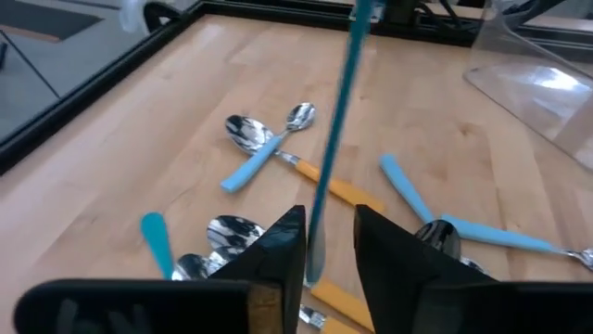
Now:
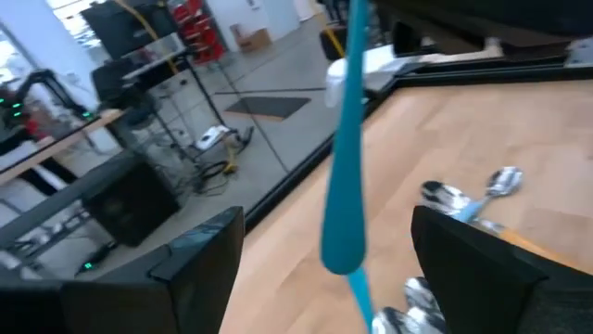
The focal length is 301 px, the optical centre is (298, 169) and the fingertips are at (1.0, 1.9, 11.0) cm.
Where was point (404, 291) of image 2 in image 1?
[207, 235]
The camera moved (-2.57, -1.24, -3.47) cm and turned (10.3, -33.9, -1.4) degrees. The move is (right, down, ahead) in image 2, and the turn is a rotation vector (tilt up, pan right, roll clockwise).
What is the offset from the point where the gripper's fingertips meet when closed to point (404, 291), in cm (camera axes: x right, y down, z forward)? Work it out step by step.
In image 1: (207, 235)
Lens distortion: small, but the parallax is too slight for a reliable depth
Estimated depth ≈ 27.6 cm
Right of the camera = (x - centre x) · depth / focal length = (404 - 298) · 27.6 / 301 = 9.7 cm
Down from the camera = (y - centre y) · depth / focal length = (291 - 169) · 27.6 / 301 = 11.2 cm
From the fingertips = (right, down, depth) - fingertips = (9.7, 11.2, 27.6) - (1.0, 1.9, 11.0) = (8.7, 9.3, 16.6) cm
Would closing now pinch that exact spot? no
